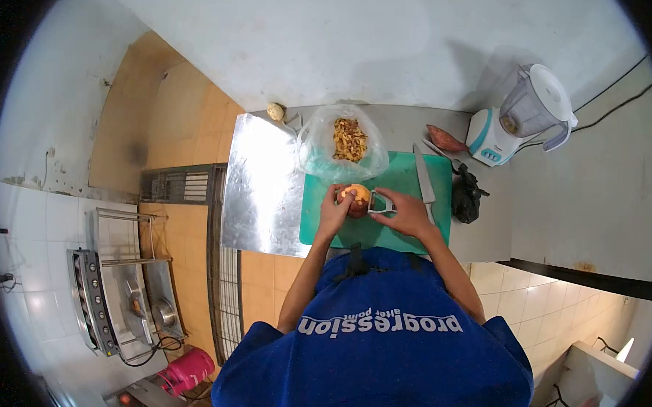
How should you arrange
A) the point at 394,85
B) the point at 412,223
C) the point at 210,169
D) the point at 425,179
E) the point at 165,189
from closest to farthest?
the point at 412,223, the point at 394,85, the point at 425,179, the point at 210,169, the point at 165,189

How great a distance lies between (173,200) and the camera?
189.6 centimetres

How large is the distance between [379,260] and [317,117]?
406mm

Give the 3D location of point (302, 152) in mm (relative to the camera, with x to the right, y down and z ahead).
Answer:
(-64, -138, 597)

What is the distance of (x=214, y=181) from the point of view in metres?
1.677

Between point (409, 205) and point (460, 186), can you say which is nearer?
point (409, 205)

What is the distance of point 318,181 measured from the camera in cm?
69.0

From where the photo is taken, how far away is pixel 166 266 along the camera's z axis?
5.297 feet

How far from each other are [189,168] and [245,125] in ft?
4.967

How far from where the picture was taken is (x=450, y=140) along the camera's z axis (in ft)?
1.957

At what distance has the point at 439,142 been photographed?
0.600 meters

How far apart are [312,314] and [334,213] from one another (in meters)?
0.286

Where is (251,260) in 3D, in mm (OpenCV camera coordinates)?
(-540, 410, 1544)

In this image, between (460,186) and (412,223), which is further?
(460,186)

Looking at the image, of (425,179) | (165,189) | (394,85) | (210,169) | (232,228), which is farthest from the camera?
(165,189)

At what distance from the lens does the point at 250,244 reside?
715 mm

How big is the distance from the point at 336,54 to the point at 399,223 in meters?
0.435

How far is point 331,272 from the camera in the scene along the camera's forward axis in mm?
483

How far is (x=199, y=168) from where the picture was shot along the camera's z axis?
1847mm

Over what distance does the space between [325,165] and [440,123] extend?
441 mm

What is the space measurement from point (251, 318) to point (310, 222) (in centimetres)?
123.8

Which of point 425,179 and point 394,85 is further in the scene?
point 425,179

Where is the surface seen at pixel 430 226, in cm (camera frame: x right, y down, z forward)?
(24.4, 5.3, 48.8)
